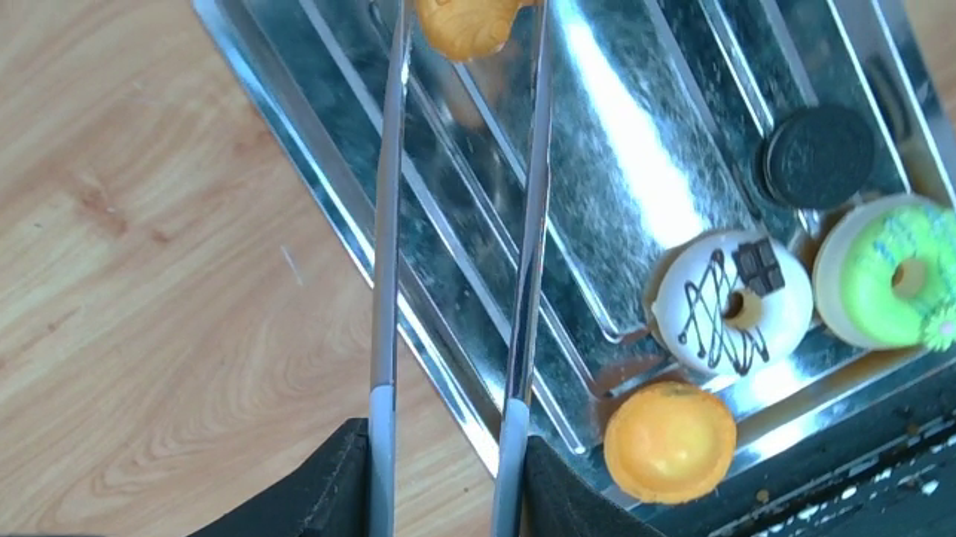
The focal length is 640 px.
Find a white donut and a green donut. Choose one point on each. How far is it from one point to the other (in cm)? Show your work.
White donut: pixel (726, 333), depth ≈ 28.7 cm
Green donut: pixel (919, 238), depth ≈ 27.2 cm
Offset in the image plane ≈ 8.7 cm
Depth offset = 28.7 - 27.2 = 1.5 cm
Distance = √(offset in the image plane² + depth offset²) = √(8.7² + 1.5²) = 8.8 cm
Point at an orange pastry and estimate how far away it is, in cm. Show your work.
Location: (669, 447)
Edges: (605, 443), (735, 443)
Span in the image = 735 - 605 = 130 px
True span ≈ 6.1 cm
Distance from the camera = focal length · true span / span in the image = 640 · 6.1 / 130 = 30.0 cm
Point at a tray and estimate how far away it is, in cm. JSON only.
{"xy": [683, 73], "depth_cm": 28.8}
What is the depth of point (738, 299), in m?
0.30
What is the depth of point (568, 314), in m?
0.32
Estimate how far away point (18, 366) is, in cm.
33.2
